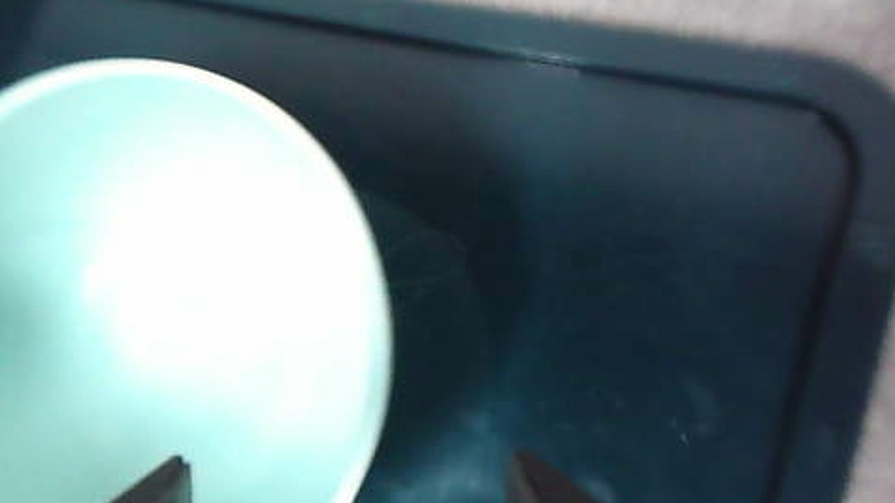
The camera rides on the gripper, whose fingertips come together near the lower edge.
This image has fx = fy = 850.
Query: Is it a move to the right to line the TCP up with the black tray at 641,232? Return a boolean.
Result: true
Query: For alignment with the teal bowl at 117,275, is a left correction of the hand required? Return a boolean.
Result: true
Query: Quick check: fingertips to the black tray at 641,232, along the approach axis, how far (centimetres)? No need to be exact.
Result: 8 cm
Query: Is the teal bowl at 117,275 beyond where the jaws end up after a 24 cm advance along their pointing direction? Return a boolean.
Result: false
